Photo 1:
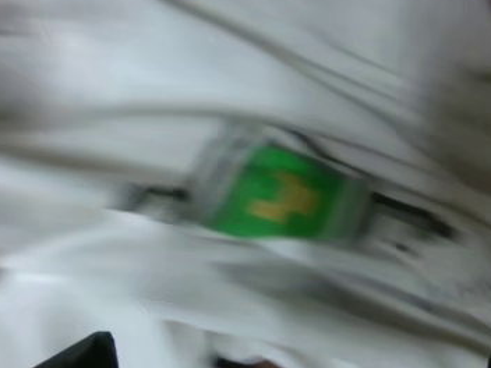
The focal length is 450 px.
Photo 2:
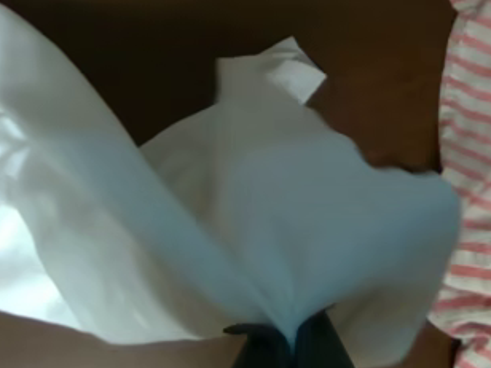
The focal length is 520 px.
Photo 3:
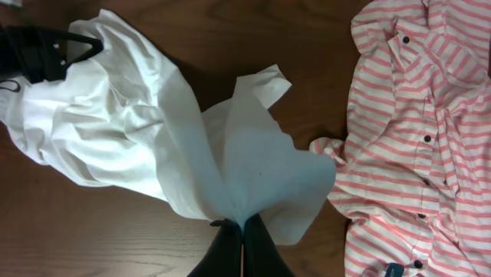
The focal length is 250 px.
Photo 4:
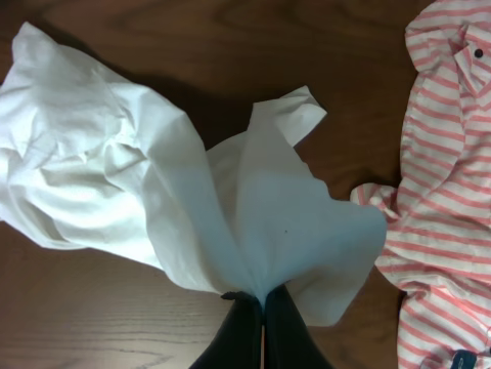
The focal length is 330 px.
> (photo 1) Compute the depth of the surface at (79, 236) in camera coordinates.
0.24 m
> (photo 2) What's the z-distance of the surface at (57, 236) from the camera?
0.35 m
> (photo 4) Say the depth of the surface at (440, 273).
0.41 m
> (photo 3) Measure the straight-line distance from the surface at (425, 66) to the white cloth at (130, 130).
0.52 m
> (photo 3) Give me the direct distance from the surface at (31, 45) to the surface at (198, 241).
0.36 m
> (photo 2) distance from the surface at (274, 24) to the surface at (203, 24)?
0.06 m
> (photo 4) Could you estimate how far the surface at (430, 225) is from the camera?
0.41 m
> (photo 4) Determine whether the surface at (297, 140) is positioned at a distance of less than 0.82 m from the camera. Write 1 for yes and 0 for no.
1
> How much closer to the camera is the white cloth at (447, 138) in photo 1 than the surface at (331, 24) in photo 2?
0.21 m
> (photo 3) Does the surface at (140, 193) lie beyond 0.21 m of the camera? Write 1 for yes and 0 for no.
1
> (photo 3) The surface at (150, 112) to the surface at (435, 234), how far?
0.53 m
